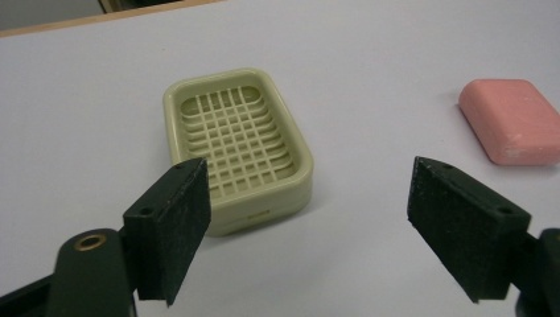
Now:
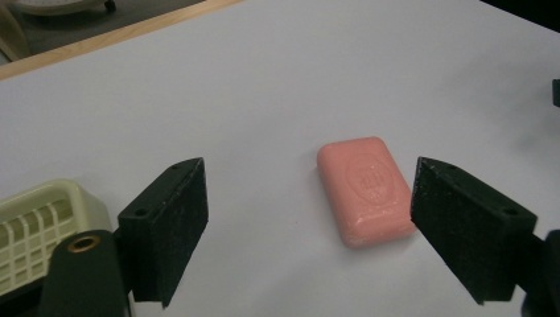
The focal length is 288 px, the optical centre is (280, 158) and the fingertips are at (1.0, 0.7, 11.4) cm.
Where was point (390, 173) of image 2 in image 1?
[543, 105]
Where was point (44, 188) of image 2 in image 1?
[243, 71]
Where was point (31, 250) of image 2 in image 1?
[217, 118]
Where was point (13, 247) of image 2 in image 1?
[204, 115]
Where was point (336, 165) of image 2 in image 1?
[488, 94]
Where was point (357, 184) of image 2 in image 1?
[512, 109]
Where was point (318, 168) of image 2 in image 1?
[460, 103]
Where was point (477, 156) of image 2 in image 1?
out of view
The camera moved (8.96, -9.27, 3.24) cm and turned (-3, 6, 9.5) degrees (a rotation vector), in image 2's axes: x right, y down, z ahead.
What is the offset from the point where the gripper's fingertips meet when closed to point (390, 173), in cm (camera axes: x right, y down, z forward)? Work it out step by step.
Match in image 1: (543, 105)
Lens distortion: small
Without the rotation = (543, 105) rotated by (3, -6, -9.5) degrees = (483, 57)
Shift in y = 57 − 173 = -116 px
Pixels from centre = 57 − 158 = -101 px
Depth = (focal length × move down − pixels from centre × move ahead) ÷ shift = (288 × (-9.27) − (-101) × 3.24) ÷ (-116) = (-2669.76 − (-327.24)) ÷ (-116) = -2342.52 ÷ (-116) = 20.2 cm
Right of the camera = (x − centre x) × depth ÷ focal length = (390 − 280) × 20.2 ÷ 288 = 7.7 cm
Down from the camera = (y − centre y) × depth ÷ focal length = (173 − 158) × 20.2 ÷ 288 = 1.1 cm
From the fingertips = (right, down, depth) − fingertips = (7.7, 1.1, 20.2) − (1.0, 0.7, 11.4) = (6.7, 0.4, 8.8) cm
Between the fingers? no
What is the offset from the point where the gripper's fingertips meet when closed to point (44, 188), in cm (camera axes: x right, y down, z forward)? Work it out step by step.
Match in image 1: (243, 71)
Lens distortion: small
Without the rotation = (243, 71) rotated by (3, -6, -9.5) degrees = (195, 62)
Shift in x = 195 − 44 = 151 px
Pixels from centre = 195 − 280 = -85 px
Depth = (focal length × move right − pixels from centre × move ahead) ÷ shift = (288 × 8.96 − (-85) × 3.24) ÷ 151 = (2580.48 − (-275.4)) ÷ 151 = 2855.88 ÷ 151 = 18.9 cm
Right of the camera ≈ -15.7 cm
Down from the camera ≈ 2.0 cm
From the fingertips = (right, down, depth) − fingertips = (-15.7, 2.0, 18.9) − (1.0, 0.7, 11.4) = (-16.7, 1.3, 7.5) cm
Between the fingers? no
